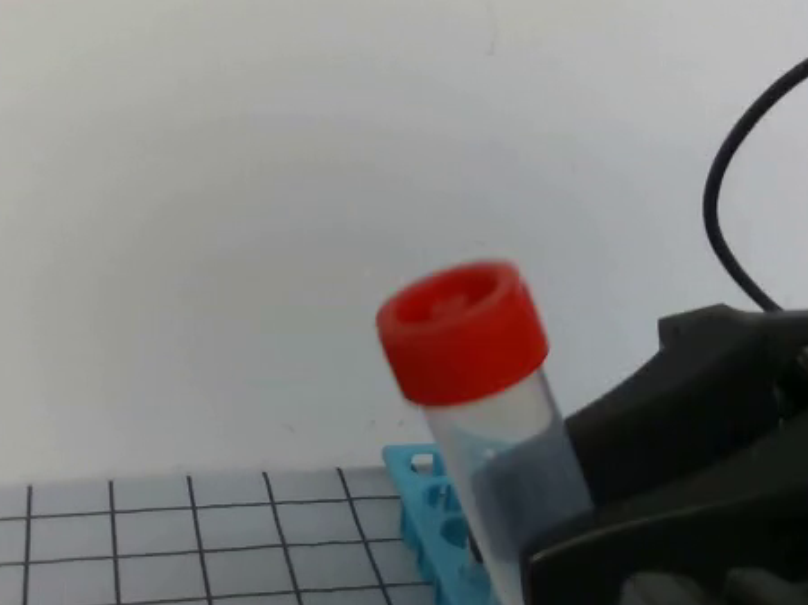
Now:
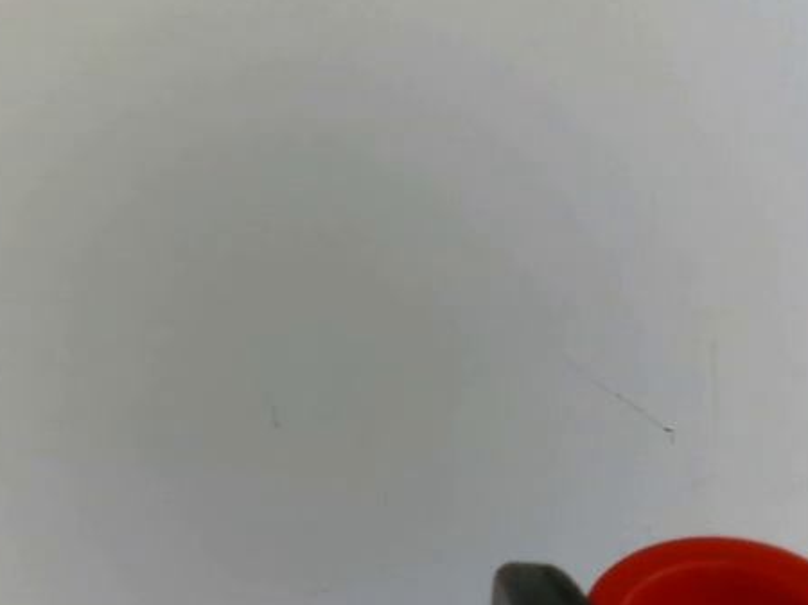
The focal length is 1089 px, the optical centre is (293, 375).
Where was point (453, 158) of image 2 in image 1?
out of view
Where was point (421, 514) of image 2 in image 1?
[617, 195]
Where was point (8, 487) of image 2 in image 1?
[223, 44]
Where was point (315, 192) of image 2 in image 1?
out of view
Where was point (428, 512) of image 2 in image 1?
[625, 195]
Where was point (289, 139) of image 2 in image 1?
out of view
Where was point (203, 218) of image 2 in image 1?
out of view
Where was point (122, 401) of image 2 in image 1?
out of view
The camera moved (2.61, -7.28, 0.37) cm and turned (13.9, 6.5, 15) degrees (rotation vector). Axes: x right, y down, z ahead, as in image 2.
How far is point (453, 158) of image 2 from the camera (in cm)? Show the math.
Match in image 1: out of view, so can't triangulate
Depth by eye ≈ 68.0 cm
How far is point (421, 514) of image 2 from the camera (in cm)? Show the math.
Match in image 1: (617, 195)
Lens distortion: small
With the camera's turn undone = (617, 195) rotated by (-13.9, -6.5, -15) degrees = (462, 401)
Parallax in y = 401 − 514 = -113 px
Pixels from centre = 401 − 375 = 26 px
Depth = (focal length × move down − pixels from centre × move ahead) / parallax = (1089 × (-7.28) − 26 × 0.37) / (-113) = (-7927.92 − 9.62) / (-113) = -7937.54 / (-113) = 70.2 cm
